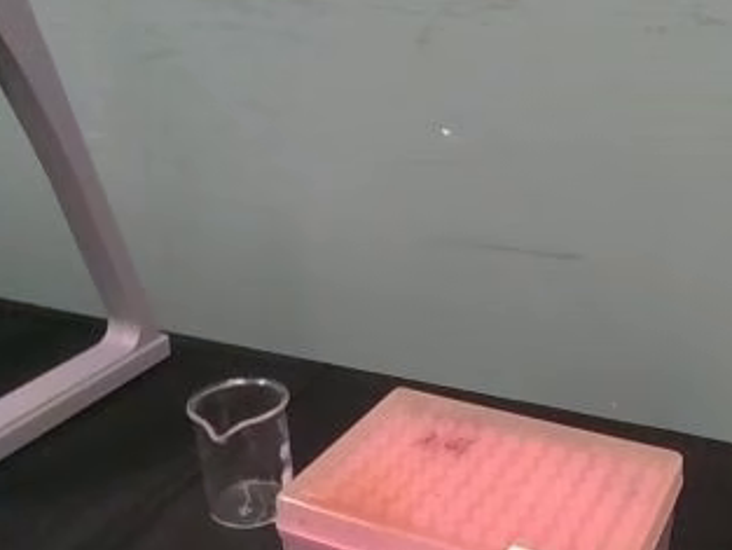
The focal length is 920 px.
What distance is the spot at pixel x=38, y=377 from the camera at? (in millimeters) No need to be exact. Leave out the unit.
504
From where this photo was taken, how far away is the spot at pixel x=148, y=373? (in millimeters) No need to be exact. Leave out the unit.
496
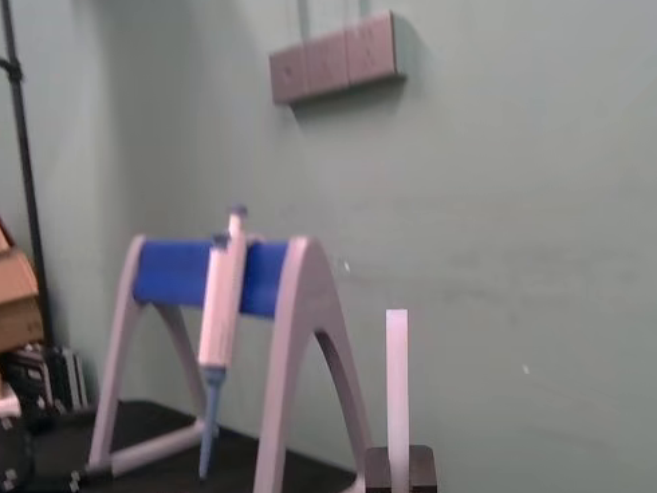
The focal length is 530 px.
What distance is the spot at pixel x=291, y=3 from the camera at? (in millimeters) No need to be exact. Leave out the unit.
925
From where this photo was taken, how far away is the spot at pixel x=6, y=22? (in millimeters) No need to be exact. Leave out the unit.
1106
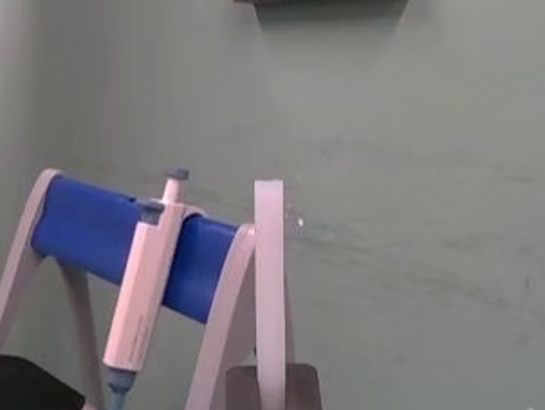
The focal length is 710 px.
What distance is the spot at pixel x=44, y=103 from the camera at? (in millimeters) No need to be exact. Leave out the unit.
1340
From where this photo was taken, how far away is the spot at pixel x=277, y=150? (in millimeters) No need to be exact. Leave out the unit.
945
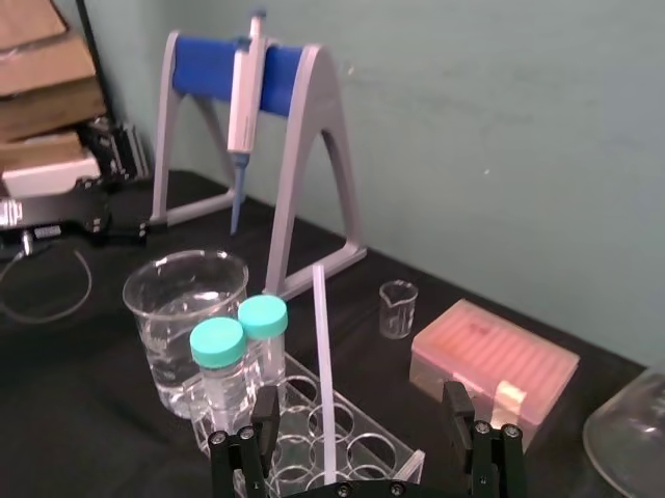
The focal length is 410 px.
What distance is the spot at pixel x=310, y=450 from the camera at? (in millimeters) No need to be exact. Leave out the unit.
320
From where this photo was taken, how far away is the spot at pixel x=540, y=384? (in millimeters) No need to be exact. Leave out the unit.
322
